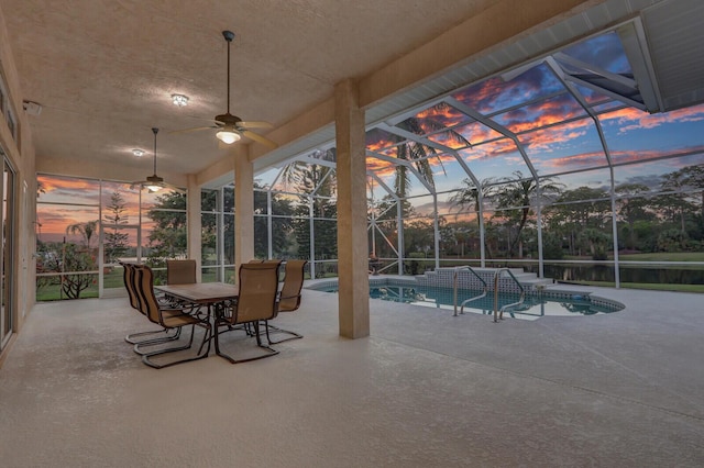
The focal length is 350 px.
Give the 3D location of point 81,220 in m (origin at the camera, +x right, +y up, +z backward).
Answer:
(-6.48, 0.33, -8.49)

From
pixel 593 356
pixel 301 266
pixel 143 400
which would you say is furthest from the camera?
pixel 301 266

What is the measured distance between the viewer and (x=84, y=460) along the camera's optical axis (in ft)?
6.17

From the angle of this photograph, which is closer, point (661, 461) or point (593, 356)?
point (661, 461)

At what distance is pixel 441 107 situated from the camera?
8.05m

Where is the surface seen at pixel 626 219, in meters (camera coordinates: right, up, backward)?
(7.20, 0.39, -9.29)

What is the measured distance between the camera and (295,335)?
453 centimetres

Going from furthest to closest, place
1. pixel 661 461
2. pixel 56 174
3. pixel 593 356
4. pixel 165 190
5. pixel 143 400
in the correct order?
pixel 165 190 → pixel 56 174 → pixel 593 356 → pixel 143 400 → pixel 661 461

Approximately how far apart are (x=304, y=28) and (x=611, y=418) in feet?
13.1

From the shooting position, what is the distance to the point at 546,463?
1815 mm

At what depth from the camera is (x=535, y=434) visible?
82.7 inches

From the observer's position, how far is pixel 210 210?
10.6 m

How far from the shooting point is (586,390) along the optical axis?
8.90 feet

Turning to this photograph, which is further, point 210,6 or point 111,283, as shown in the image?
point 111,283

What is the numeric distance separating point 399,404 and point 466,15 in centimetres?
341

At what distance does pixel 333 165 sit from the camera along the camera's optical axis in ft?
36.3

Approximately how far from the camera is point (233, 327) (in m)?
5.07

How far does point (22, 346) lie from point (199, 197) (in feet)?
20.6

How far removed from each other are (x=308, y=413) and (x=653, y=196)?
979 cm

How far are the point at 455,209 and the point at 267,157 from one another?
6722 mm

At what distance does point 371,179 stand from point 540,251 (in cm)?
615

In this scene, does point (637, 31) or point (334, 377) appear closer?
point (334, 377)

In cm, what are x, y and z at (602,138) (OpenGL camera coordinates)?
(552, 210, -781)
